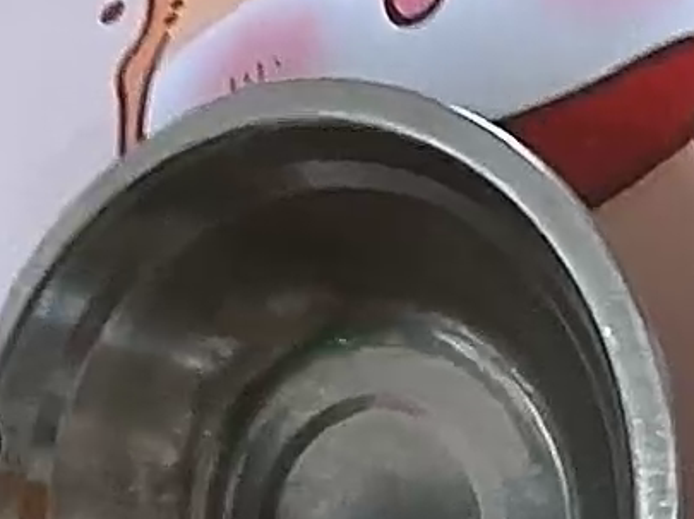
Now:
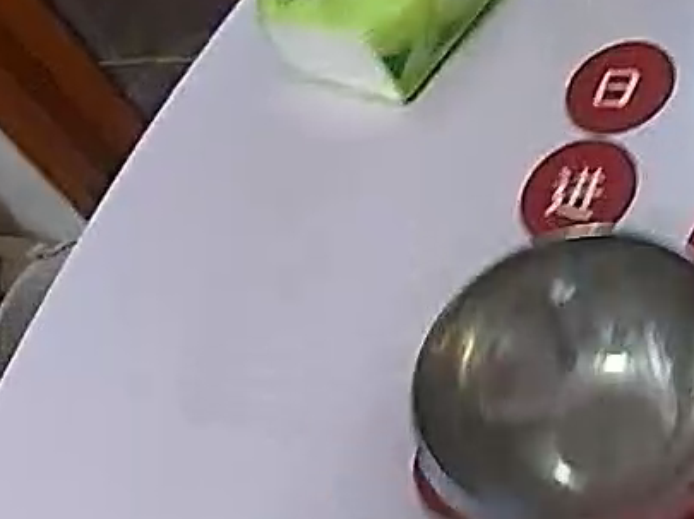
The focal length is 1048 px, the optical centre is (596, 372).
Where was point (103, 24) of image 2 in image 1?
out of view
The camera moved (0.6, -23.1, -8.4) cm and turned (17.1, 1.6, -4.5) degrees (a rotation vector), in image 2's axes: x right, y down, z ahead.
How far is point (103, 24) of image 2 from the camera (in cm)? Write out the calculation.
Match in image 1: out of view, so can't triangulate
Depth ≈ 109.4 cm
